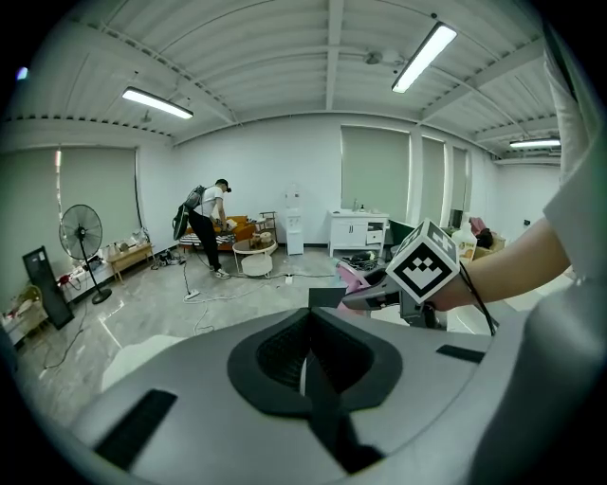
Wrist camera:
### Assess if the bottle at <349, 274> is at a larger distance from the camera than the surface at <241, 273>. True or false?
false

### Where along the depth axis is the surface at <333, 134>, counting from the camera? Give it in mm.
2359 millimeters

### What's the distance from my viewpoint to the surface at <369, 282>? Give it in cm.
24.9 centimeters

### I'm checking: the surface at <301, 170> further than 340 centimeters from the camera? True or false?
false

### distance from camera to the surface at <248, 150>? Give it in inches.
99.5 inches

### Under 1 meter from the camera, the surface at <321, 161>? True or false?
false

